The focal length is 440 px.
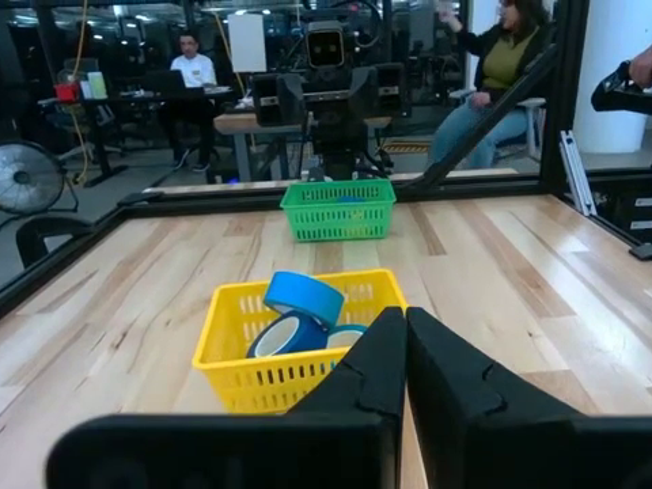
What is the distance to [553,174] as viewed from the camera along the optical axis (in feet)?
2.322

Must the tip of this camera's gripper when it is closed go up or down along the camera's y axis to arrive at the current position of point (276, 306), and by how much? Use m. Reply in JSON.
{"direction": "down", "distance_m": 0.029}

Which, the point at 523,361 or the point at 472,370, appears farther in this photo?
the point at 523,361

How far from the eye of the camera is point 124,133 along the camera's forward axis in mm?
4739

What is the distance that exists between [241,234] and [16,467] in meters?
0.402

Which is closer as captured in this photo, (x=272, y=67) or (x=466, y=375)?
(x=466, y=375)

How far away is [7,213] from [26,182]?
0.864 feet

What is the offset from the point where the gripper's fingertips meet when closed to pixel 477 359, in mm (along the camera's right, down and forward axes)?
(6, 0, -35)

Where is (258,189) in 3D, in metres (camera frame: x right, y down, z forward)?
(-0.118, -0.098, 0.804)

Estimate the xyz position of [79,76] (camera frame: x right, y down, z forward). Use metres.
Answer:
(-2.066, -1.413, 3.887)

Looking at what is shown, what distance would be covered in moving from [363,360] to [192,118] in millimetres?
4495

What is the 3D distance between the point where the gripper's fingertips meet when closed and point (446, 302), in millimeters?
350

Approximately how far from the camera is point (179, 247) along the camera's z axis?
628 mm

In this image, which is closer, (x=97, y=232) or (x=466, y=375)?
(x=466, y=375)

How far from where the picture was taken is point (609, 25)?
349.2 cm

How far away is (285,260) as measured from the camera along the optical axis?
56.3 centimetres

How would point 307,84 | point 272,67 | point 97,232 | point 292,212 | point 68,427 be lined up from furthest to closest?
point 272,67
point 97,232
point 292,212
point 307,84
point 68,427

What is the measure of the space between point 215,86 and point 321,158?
3.537 meters

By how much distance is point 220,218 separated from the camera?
0.733m

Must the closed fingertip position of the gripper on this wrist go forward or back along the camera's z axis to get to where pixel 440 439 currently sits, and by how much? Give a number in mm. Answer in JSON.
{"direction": "back", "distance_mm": 35}

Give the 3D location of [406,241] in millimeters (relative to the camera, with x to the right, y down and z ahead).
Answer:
(110, -5, 588)

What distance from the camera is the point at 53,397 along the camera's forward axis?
0.361 m

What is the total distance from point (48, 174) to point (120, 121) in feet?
4.347

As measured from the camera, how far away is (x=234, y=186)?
0.861 meters

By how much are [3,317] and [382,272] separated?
15.91 inches

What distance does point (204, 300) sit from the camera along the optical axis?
1.587 ft

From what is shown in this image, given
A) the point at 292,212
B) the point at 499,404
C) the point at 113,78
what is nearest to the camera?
the point at 499,404
